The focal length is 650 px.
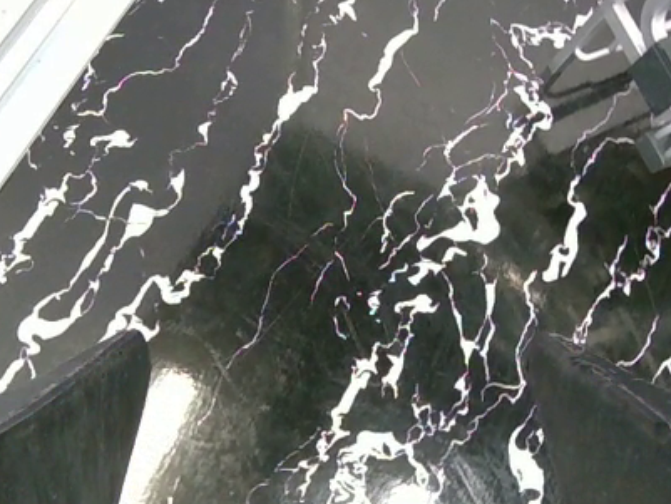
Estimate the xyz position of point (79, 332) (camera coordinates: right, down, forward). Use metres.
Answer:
(-0.131, 0.041, 0.337)

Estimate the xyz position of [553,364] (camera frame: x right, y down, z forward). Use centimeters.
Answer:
(4.5, 2.3, 13.4)

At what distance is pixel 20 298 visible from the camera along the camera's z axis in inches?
13.32

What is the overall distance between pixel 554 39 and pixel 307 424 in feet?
0.911

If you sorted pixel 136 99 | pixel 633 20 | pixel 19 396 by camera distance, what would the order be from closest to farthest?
1. pixel 19 396
2. pixel 633 20
3. pixel 136 99

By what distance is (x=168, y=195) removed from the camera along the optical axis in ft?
1.177

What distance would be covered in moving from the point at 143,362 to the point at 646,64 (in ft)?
0.949

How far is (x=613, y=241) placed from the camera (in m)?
0.375

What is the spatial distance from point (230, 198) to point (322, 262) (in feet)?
0.202

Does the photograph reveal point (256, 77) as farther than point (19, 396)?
Yes

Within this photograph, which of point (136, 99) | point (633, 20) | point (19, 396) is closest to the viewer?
point (19, 396)

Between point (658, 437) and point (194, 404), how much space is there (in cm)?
27.5

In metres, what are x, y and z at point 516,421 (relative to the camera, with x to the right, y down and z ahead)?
(0.097, 0.091, 0.345)

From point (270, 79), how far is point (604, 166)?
0.205 m

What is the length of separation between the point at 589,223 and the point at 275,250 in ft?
0.600

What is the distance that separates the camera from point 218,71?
380 mm

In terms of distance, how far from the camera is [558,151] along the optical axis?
38.6cm

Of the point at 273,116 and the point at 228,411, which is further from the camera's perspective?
the point at 273,116

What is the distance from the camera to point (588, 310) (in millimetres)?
363

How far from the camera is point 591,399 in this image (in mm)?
113

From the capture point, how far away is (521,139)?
0.386 metres

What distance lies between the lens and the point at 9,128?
361 millimetres
